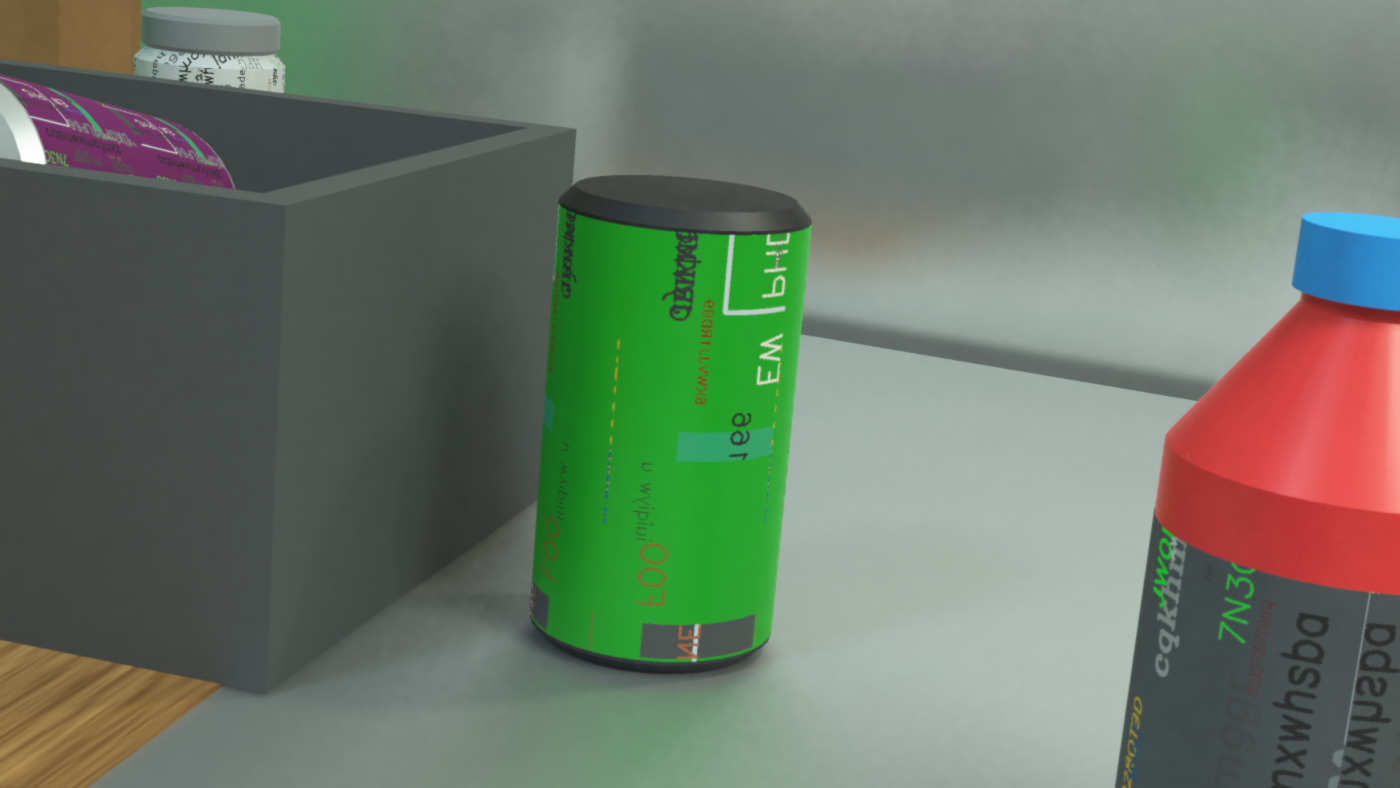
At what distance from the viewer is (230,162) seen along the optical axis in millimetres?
701

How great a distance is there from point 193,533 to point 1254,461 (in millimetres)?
258

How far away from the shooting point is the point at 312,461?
0.53 m

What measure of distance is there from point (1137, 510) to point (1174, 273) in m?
0.22

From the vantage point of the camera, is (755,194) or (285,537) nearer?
(285,537)

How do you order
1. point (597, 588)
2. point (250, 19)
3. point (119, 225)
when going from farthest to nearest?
1. point (250, 19)
2. point (597, 588)
3. point (119, 225)

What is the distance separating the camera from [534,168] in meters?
0.65

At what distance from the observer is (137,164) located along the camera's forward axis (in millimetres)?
604

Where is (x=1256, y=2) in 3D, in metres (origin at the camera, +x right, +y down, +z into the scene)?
(0.236, -0.166, 0.904)

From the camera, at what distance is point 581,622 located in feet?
1.81

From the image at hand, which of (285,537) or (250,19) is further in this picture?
(250,19)

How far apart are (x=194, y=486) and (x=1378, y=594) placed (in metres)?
0.28

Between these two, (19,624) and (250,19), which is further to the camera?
(250,19)

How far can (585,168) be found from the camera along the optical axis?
1.04 meters

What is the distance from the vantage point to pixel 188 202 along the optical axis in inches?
19.57

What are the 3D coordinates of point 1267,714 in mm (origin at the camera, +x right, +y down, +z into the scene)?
(103, 58, 389)

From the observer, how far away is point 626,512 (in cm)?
54.2

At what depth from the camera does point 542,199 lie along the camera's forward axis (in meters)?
0.66

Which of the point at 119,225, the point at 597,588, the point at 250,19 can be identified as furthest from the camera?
the point at 250,19

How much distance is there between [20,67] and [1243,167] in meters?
0.51

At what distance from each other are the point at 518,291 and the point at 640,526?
131mm

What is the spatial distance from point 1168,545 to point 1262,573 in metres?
0.02

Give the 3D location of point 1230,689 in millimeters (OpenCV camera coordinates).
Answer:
(98, 54, 392)
